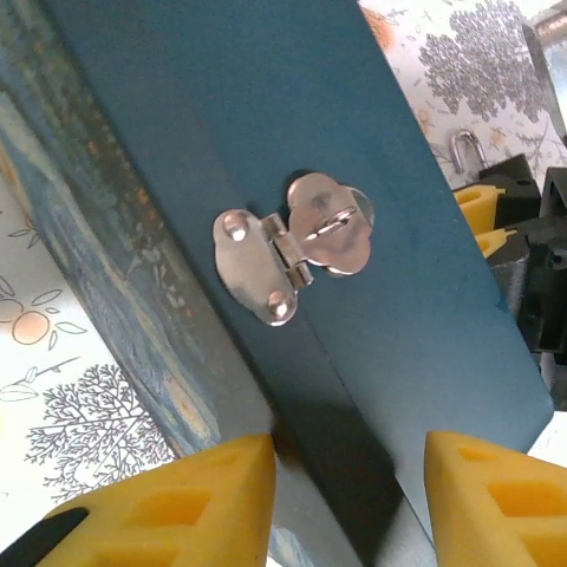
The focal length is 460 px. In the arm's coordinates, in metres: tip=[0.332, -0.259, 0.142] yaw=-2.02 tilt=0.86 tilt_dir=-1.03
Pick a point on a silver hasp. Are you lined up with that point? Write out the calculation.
Silver hasp: pixel (297, 242)
Where the gripper would land if lowered vertically: (350, 452)
Gap right in the image ≈ -0.015 m
Gap up in the image ≈ 0.040 m
Image right, in the arm's axes = (cos(yaw), sin(yaw)) = (cos(-2.02), sin(-2.02)) = (-0.434, -0.901)
Image up, in the arm's axes = (-sin(yaw), cos(yaw)) = (0.901, -0.434)
Move = gap right × image right + gap up × image up = -0.015 × (-0.434, -0.901) + 0.040 × (0.901, -0.434) = (0.043, -0.004) m
Target = tip + move = (0.332, -0.259) + (0.043, -0.004) = (0.375, -0.263) m
Distance to move = √(0.043² + (-0.004)²) = 0.043 m
Lined up (within 0.02 m)? 0.043 ≥ 0.02, so no
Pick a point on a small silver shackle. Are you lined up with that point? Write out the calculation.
Small silver shackle: pixel (468, 148)
Where the gripper would land if lowered vertically: (350, 452)
Gap right in the image ≈ 0.177 m
Gap up in the image ≈ 0.177 m
Image right, in the arm's axes = (cos(yaw), sin(yaw)) = (cos(-2.02), sin(-2.02)) = (-0.434, -0.901)
Image up, in the arm's axes = (-sin(yaw), cos(yaw)) = (0.901, -0.434)
Move = gap right × image right + gap up × image up = 0.177 × (-0.434, -0.901) + 0.177 × (0.901, -0.434) = (0.083, -0.236) m
Target = tip + move = (0.332, -0.259) + (0.083, -0.236) = (0.415, -0.495) m
Distance to move = √(0.083² + (-0.236)²) = 0.250 m
Lined up (within 0.02 m)? 0.250 ≥ 0.02, so no
